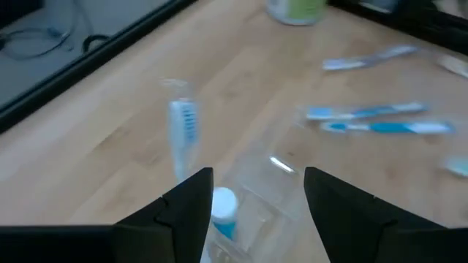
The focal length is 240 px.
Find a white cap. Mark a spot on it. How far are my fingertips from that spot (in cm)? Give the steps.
Where the fingertips would meet: pixel (257, 175), depth ≈ 11.0 cm
White cap: pixel (224, 204), depth ≈ 17.1 cm
Ahead = object depth − fingertip depth = 17.1 − 11.0 = 6.1 cm
Right of the fingertips ≈ -1.8 cm
Down from the fingertips ≈ 3.2 cm
Distance = √(ahead² + right² + down²) = √(6.1² + (-1.8)² + 3.2²) = 7.1 cm
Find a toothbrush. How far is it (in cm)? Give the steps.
Location: (421, 127)
Edges: (321, 127), (452, 127)
Size in pixels = 452 − 321 = 131 px
Actual size ≈ 18.3 cm
Distance from the camera = focal length × actual size ÷ size in pixels = 240 × 18.3 ÷ 131 = 33.5 cm
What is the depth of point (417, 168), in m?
0.292
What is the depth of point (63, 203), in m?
0.263
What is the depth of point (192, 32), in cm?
42.1
